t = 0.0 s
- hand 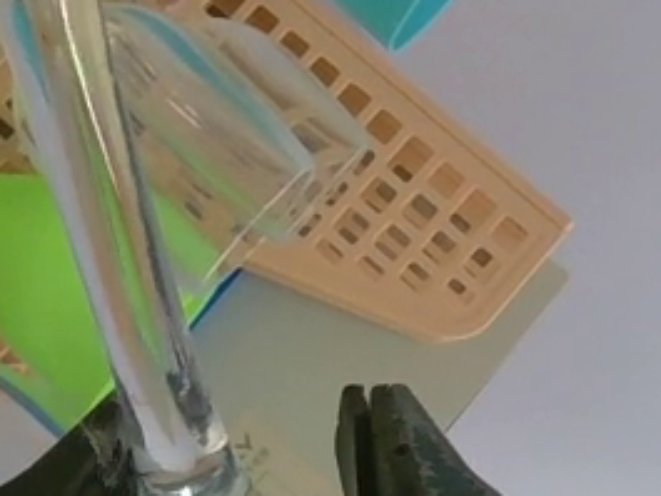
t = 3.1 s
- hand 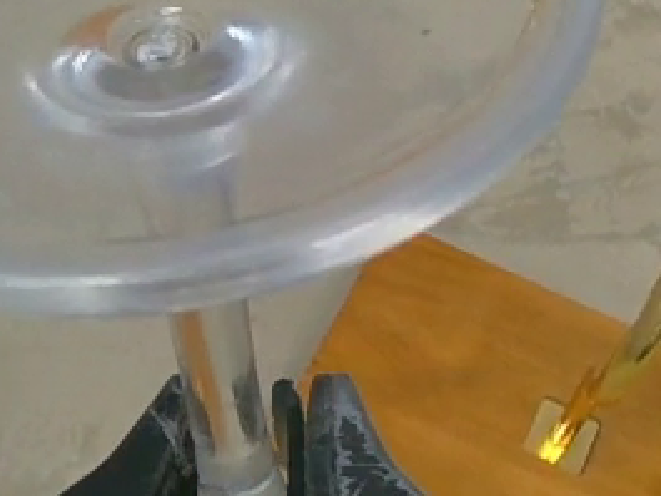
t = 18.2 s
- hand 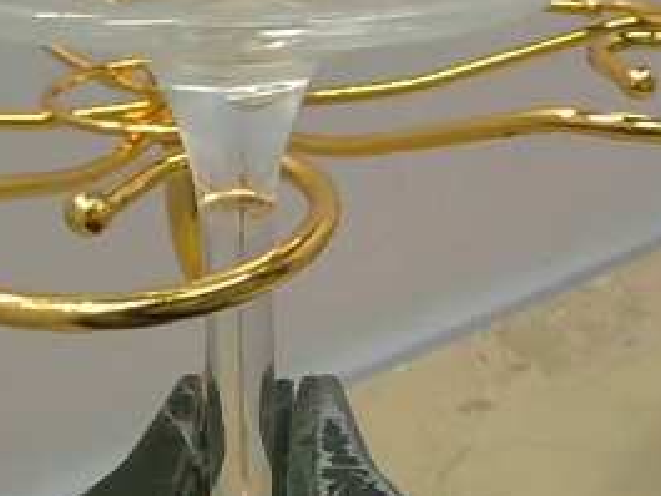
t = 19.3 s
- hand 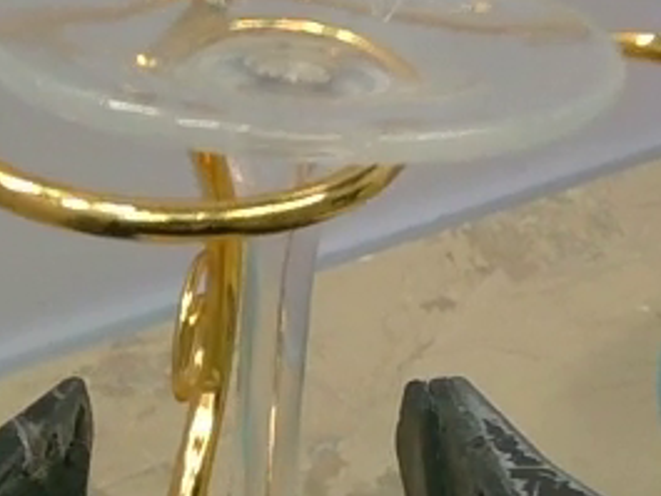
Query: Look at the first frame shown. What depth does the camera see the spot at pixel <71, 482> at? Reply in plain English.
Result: From the lens, the spot at pixel <71, 482> is about 10.6 cm away.
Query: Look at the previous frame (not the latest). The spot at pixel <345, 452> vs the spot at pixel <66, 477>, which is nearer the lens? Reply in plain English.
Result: Comparing the spot at pixel <345, 452> with the spot at pixel <66, 477>, the nearer to the camera is the spot at pixel <345, 452>.
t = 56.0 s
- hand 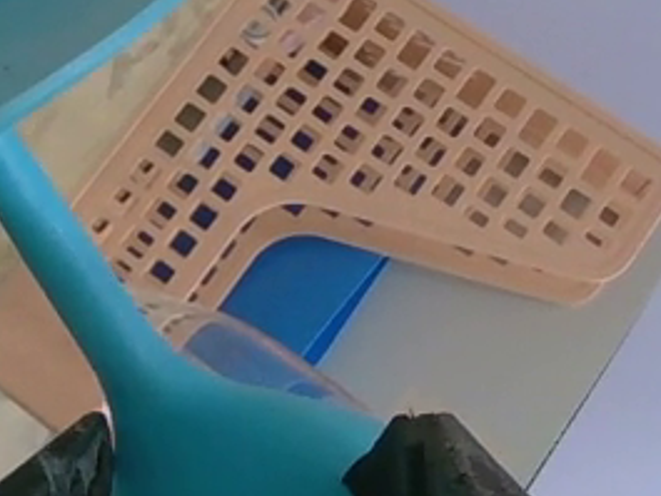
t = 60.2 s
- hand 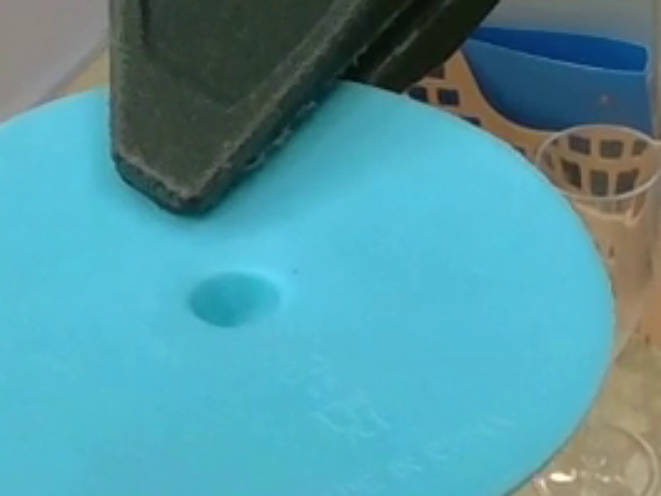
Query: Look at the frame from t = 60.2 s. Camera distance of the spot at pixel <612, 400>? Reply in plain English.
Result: From where the picture was taken, the spot at pixel <612, 400> is about 62.0 cm away.
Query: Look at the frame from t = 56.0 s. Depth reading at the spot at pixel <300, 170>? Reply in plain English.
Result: Along the camera's viewing axis, the spot at pixel <300, 170> is 60.2 cm out.
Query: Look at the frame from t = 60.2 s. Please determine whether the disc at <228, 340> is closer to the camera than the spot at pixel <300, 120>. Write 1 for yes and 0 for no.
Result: 1
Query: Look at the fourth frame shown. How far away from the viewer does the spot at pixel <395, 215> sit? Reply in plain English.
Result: The depth at the spot at pixel <395, 215> is 77.1 cm.
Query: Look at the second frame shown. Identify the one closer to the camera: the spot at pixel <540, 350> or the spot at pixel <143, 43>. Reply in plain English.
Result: Of the spot at pixel <143, 43> and the spot at pixel <540, 350>, the one nearer the lens is the spot at pixel <143, 43>.
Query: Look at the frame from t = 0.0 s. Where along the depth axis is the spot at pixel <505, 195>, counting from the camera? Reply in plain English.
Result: Looking through the camera, the spot at pixel <505, 195> is about 53.4 cm away.
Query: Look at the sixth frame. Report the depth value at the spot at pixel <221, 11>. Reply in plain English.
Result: The spot at pixel <221, 11> sits 12.6 cm from the camera.
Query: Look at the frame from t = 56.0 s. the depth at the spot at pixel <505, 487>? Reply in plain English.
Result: From the lens, the spot at pixel <505, 487> is about 10.6 cm away.
